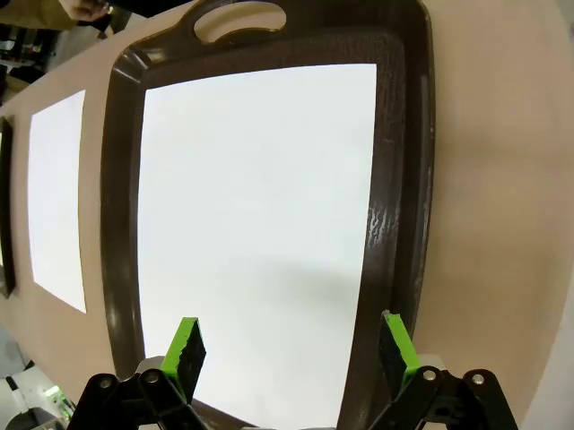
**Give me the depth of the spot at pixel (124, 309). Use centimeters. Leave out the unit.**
30.3

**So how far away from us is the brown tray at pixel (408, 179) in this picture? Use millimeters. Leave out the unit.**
183

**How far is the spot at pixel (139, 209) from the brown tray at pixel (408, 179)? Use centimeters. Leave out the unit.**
23.9

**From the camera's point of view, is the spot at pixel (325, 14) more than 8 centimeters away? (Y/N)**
Y

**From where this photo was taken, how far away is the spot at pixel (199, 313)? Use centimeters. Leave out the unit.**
26.7

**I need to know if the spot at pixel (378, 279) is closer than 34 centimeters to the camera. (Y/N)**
Y

